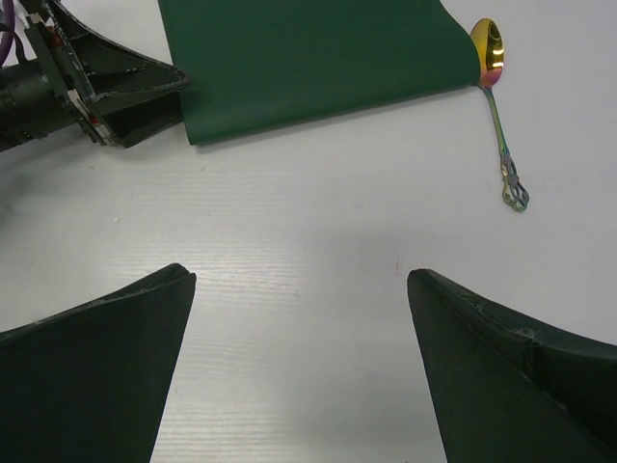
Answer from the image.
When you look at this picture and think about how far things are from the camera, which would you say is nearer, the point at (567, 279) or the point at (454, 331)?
The point at (454, 331)
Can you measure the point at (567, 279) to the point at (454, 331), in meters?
0.320 m
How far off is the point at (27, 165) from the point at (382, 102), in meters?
0.352 m
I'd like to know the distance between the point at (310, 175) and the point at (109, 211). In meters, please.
0.192 m
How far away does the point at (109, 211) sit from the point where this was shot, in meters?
0.351 m
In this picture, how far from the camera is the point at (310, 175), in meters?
0.367 m
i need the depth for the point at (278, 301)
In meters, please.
0.335 m
